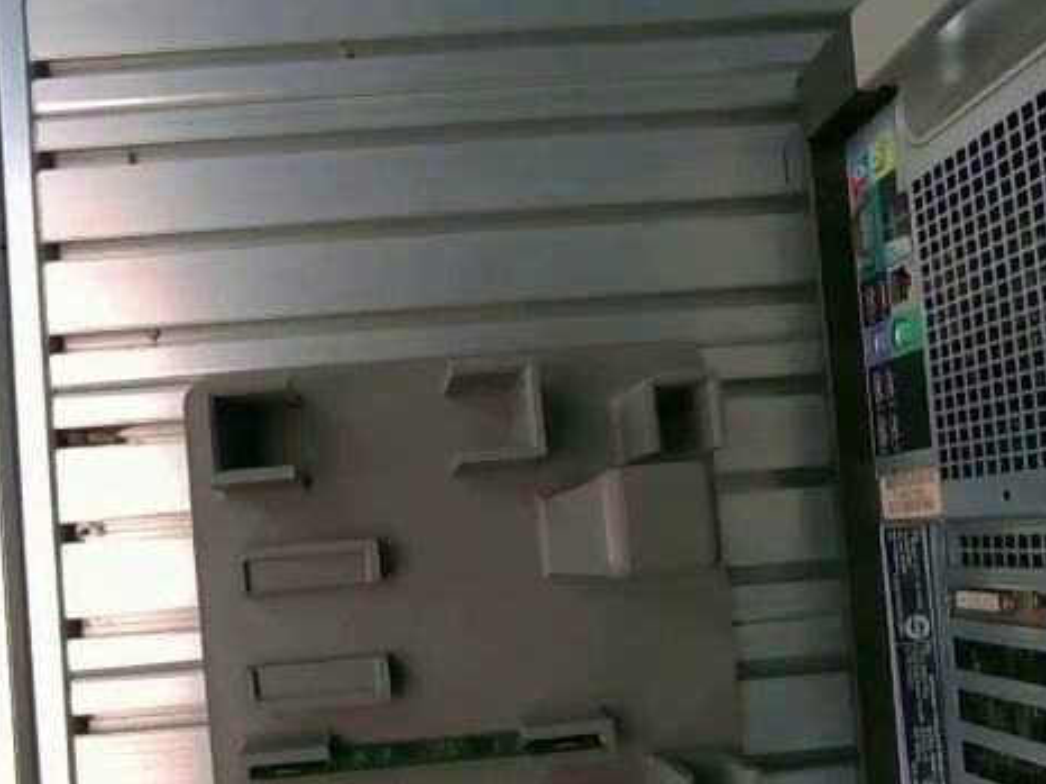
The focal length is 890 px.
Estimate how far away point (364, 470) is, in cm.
36.6
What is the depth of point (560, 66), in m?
0.382
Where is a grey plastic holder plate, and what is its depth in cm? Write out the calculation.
Location: (400, 591)
Edges: (202, 633), (727, 591)
Size in pixels = √((727 - 202)² + (633 - 591)²) = 527 px
Physical size ≈ 21.7 cm
Depth = focal length × physical size / size in pixels = 890 × 21.7 / 527 = 36.6 cm
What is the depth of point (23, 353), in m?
0.372
